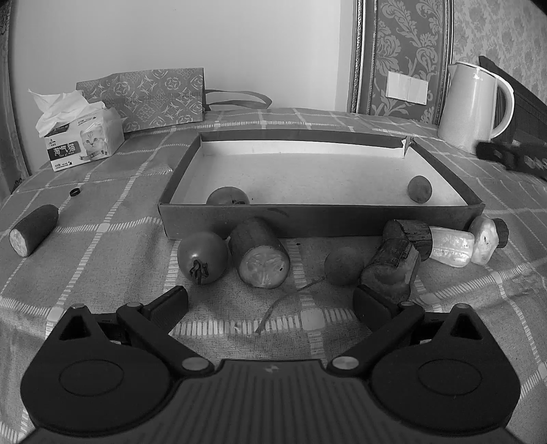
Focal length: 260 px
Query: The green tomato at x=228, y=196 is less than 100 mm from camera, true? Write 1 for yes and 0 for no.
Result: 0
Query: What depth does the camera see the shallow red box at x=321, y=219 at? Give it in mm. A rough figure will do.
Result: around 191 mm
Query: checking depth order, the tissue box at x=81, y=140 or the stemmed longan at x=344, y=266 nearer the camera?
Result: the stemmed longan
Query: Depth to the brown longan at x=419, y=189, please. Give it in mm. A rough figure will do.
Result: around 251 mm
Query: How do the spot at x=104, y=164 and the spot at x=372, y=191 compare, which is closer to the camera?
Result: the spot at x=372, y=191
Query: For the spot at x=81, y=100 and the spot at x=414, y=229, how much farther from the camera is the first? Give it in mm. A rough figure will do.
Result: around 131 mm
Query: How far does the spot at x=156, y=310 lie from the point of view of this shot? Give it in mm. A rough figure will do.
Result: around 100 mm
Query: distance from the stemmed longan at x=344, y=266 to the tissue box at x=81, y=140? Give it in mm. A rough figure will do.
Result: around 428 mm
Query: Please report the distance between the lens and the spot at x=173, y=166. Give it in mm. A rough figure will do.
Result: around 313 mm
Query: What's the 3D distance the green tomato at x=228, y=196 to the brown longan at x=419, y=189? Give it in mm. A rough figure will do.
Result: around 208 mm
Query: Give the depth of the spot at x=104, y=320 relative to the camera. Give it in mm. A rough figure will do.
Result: around 81 mm
